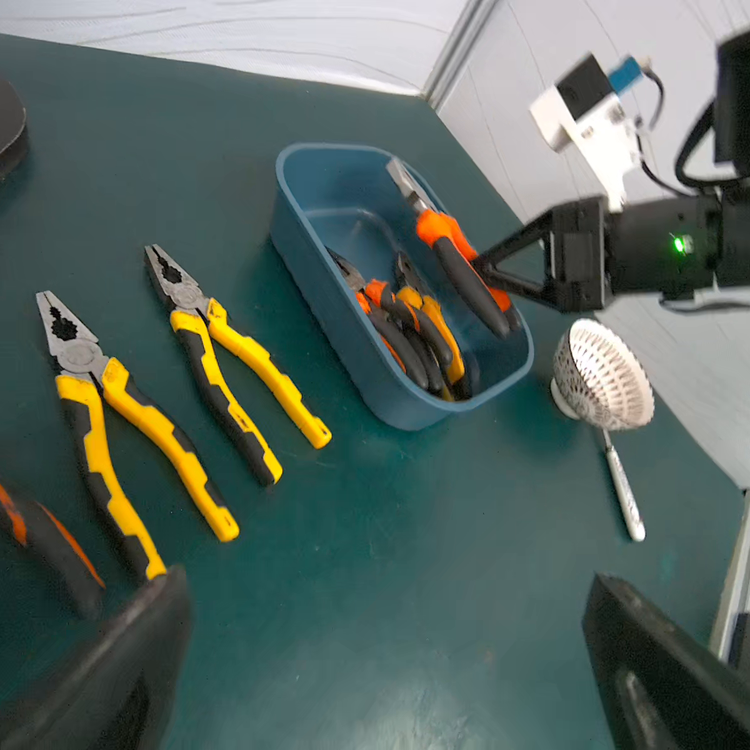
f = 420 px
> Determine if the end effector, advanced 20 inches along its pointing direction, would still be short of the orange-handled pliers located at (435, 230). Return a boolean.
False
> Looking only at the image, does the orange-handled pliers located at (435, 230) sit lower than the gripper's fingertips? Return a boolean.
False.
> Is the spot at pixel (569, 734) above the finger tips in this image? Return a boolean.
False.
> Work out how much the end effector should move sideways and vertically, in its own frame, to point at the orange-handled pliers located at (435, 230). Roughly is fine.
Shift 3 centimeters right and 3 centimeters up.
